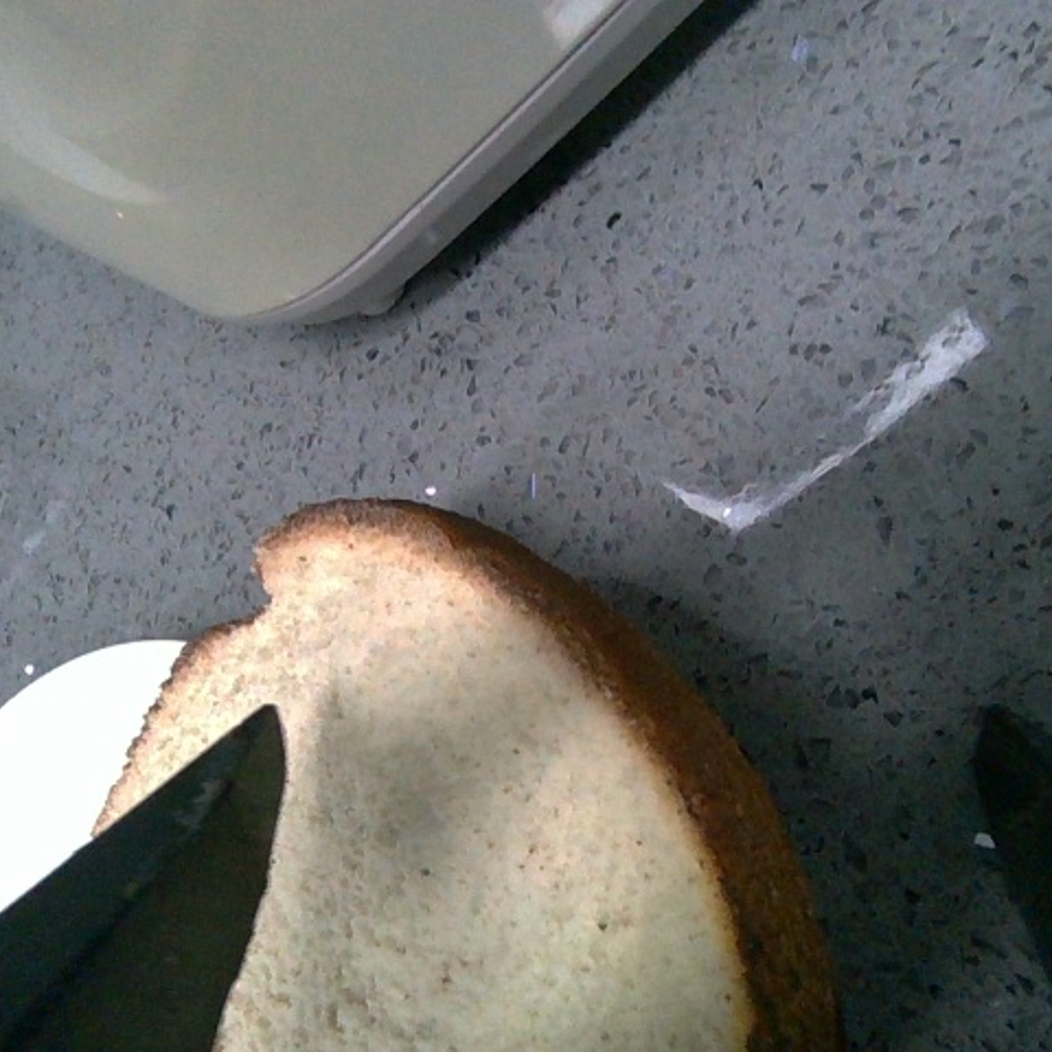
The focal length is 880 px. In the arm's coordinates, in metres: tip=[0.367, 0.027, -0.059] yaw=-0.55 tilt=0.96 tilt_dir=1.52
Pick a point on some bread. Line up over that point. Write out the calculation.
Bread: pixel (535, 853)
Spot straight below the gripper: (613, 731)
Gap right in the picture ≈ -0.002 m
Gap up in the picture ≈ -0.013 m
Picture right, in the arm's axes = (cos(yaw), sin(yaw)) = (cos(-0.55), sin(-0.55)) = (0.853, -0.523)
Picture up, in the arm's axes = (-sin(yaw), cos(yaw)) = (0.523, 0.853)
Move = gap right × picture right + gap up × picture up = -0.002 × (0.853, -0.523) + (-0.013) × (0.523, 0.853) = (-0.009, -0.010) m
Goal = tip + move = (0.367, 0.027) + (-0.009, -0.010) = (0.358, 0.017) m
Length of the move = √((-0.009)² + (-0.010)²) = 0.013 m
Lined up before moving (within 0.02 m)? 0.013 < 0.02, so yes
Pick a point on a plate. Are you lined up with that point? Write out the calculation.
Plate: pixel (14, 805)
Spot straight below the gripper: (613, 731)
Gap right in the picture ≈ -0.144 m
Gap up in the picture ≈ -0.013 m
Picture right, in the arm's axes = (cos(yaw), sin(yaw)) = (cos(-0.55), sin(-0.55)) = (0.853, -0.523)
Picture up, in the arm's axes = (-sin(yaw), cos(yaw)) = (0.523, 0.853)
Move = gap right × picture right + gap up × picture up = -0.144 × (0.853, -0.523) + (-0.013) × (0.523, 0.853) = (-0.130, 0.064) m
Goal = tip + move = (0.367, 0.027) + (-0.130, 0.064) = (0.237, 0.091) m
Length of the move = √((-0.130)² + 0.064²) = 0.145 m
Lined up (within 0.02 m)? 0.145 ≥ 0.02, so no
